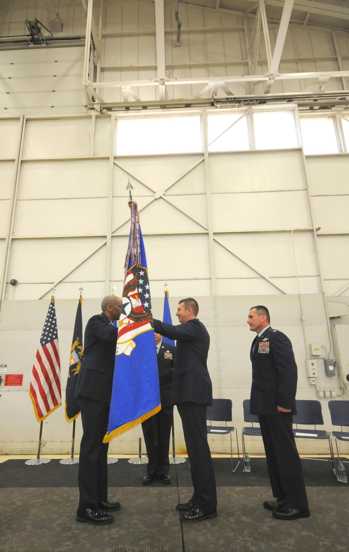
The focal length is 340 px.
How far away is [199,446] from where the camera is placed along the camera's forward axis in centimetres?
273

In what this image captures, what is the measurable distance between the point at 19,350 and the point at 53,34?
29.0 ft

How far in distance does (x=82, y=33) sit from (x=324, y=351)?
10.5m

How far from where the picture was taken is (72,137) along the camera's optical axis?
8.49 m

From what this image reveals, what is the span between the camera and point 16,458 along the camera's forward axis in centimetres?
580

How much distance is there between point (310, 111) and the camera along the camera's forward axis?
342 inches

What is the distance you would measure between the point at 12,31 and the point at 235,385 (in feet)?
37.1

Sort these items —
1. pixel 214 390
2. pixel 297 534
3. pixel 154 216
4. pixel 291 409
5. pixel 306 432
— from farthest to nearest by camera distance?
1. pixel 154 216
2. pixel 214 390
3. pixel 306 432
4. pixel 291 409
5. pixel 297 534

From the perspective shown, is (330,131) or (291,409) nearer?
(291,409)

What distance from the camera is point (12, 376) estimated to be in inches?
268

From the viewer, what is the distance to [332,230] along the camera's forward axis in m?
7.76

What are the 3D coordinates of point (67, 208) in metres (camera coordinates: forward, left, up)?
(8.01, 2.52, 1.58)

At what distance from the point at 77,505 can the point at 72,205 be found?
21.0 ft

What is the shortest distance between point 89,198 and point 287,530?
23.8ft

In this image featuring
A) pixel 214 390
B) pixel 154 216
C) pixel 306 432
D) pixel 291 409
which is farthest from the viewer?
pixel 154 216

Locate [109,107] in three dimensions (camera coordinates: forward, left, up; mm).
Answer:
(8734, 1675, 4309)

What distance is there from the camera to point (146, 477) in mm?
3803

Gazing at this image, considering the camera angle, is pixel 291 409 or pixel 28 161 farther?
pixel 28 161

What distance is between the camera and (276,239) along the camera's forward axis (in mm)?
7719

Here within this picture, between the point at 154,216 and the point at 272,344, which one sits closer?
the point at 272,344

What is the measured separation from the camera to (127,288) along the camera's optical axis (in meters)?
3.26

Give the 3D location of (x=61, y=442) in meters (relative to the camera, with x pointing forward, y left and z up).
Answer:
(6.43, 2.14, -3.13)

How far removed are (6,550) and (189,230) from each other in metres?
6.46
